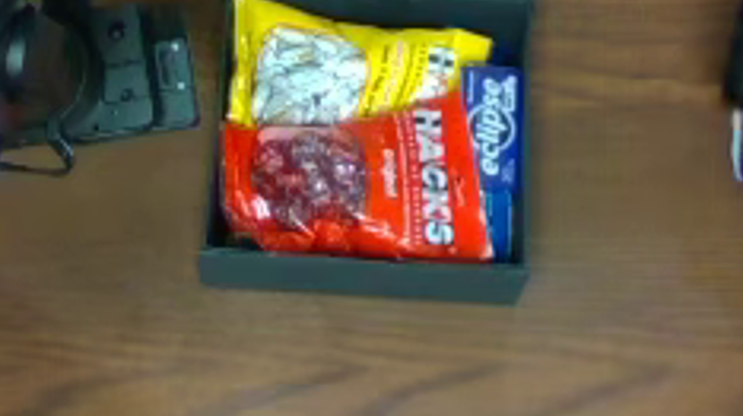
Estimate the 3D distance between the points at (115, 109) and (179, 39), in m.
0.05
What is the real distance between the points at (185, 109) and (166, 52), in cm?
3.1
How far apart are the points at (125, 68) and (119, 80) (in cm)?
0.7
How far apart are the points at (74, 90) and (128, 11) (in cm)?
6.4
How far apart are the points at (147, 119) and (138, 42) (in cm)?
3.9
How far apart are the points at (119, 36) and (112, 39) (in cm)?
0.4
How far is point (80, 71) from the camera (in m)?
0.69
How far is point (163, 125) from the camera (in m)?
0.75
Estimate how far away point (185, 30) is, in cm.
75.6
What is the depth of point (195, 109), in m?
0.75
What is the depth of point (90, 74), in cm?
70.8
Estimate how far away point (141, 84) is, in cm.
73.1
